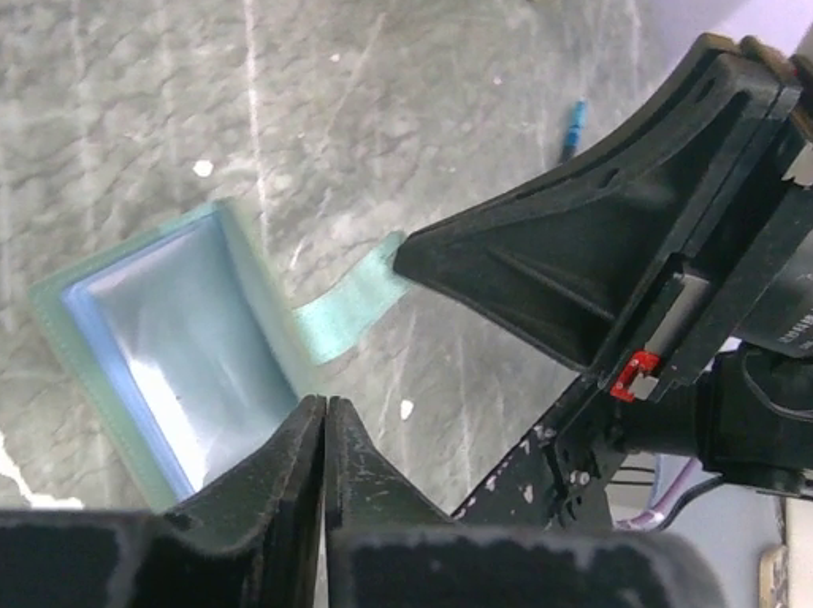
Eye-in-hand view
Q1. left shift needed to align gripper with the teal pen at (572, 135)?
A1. no

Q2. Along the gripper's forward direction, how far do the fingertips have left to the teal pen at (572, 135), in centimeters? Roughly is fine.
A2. Around 31 centimetres forward.

